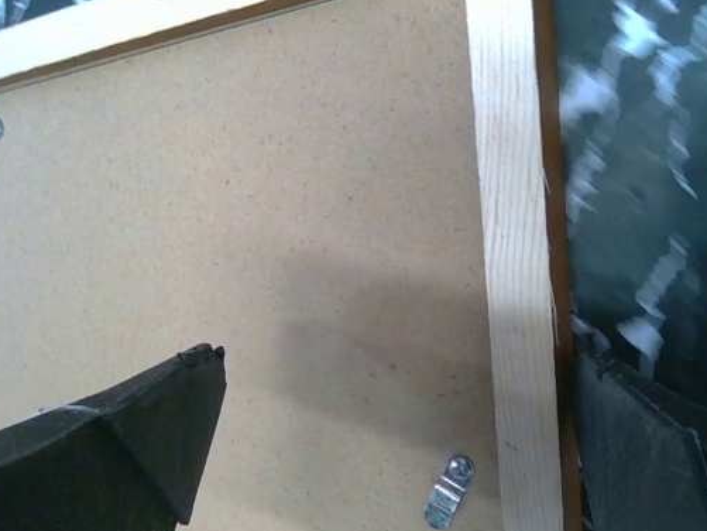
<question>Pixel [656, 67] is how far from the camera?</question>
<answer>Roughly 5.1 in</answer>
<question>Tell me: pixel [168, 148] or pixel [555, 274], which is nearer the camera?</question>
<answer>Pixel [555, 274]</answer>
<question>What's the camera depth reading for pixel [273, 439]?</question>
<answer>Roughly 7.7 in</answer>
<question>distance camera pixel [577, 524]</question>
<answer>Roughly 5.7 in</answer>
